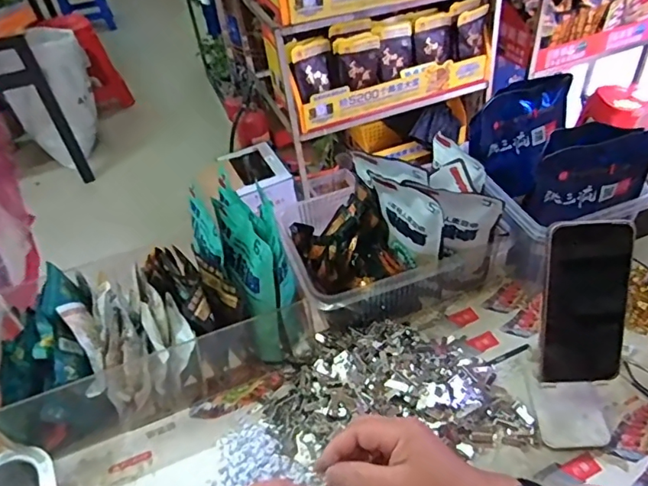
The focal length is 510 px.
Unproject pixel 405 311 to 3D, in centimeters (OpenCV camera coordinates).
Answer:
(9.7, 8.1, 59.6)

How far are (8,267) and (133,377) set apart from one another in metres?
1.178

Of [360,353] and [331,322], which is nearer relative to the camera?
[360,353]

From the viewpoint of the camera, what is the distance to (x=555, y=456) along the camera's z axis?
18.13 inches

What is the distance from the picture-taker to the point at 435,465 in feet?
1.265

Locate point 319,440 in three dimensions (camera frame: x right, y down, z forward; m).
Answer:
(-0.004, 0.191, 0.493)

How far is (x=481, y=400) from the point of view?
0.505 m

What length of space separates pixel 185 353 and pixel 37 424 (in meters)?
0.144

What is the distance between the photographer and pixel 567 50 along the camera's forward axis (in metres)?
1.874

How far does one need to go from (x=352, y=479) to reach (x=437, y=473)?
0.214ft

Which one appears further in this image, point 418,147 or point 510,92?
point 418,147

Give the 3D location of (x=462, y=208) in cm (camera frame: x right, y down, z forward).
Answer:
(15.0, -3.8, 53.6)

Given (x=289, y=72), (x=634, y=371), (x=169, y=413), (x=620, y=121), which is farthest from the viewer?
(x=620, y=121)

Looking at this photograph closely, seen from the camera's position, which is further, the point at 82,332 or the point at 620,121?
the point at 620,121

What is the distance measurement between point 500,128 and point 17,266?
4.647 feet

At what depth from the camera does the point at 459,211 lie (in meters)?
0.540

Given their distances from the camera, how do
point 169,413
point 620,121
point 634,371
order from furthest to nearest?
point 620,121
point 169,413
point 634,371

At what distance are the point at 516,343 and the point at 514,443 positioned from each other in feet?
0.387

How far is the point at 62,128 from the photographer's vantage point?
237.1 cm

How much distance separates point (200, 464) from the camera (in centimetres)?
50.3

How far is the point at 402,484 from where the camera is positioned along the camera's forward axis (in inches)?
14.93

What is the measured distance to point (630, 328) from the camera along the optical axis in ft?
1.780

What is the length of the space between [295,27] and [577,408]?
4.750 feet
